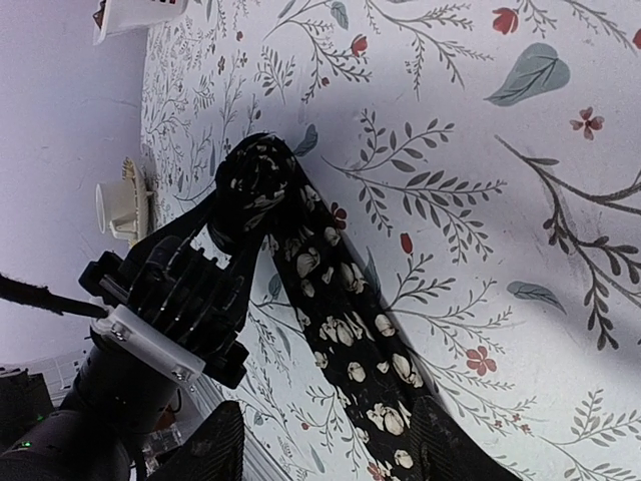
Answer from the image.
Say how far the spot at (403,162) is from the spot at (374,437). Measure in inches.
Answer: approx 6.1 in
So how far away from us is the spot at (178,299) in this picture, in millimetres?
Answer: It's 148 mm away.
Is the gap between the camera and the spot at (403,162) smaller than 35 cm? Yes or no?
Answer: Yes
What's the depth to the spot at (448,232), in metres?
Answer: Its depth is about 0.135 m.
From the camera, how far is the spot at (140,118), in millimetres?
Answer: Close to 619 mm.
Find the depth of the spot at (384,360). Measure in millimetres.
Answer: About 164 mm.
